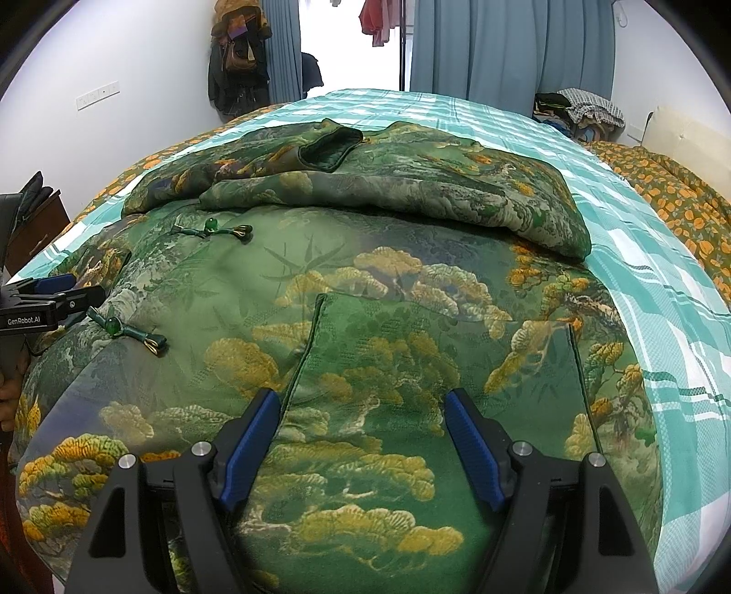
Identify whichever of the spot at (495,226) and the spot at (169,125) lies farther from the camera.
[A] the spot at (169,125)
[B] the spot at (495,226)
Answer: [A] the spot at (169,125)
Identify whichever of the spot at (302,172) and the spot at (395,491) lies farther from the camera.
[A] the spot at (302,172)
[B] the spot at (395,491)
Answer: [A] the spot at (302,172)
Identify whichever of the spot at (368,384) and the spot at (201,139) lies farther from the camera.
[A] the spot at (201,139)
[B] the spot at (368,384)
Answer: [A] the spot at (201,139)
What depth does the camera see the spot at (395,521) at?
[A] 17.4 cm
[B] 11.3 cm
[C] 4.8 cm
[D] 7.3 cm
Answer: [D] 7.3 cm
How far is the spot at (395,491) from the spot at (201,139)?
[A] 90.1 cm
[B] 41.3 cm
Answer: [A] 90.1 cm
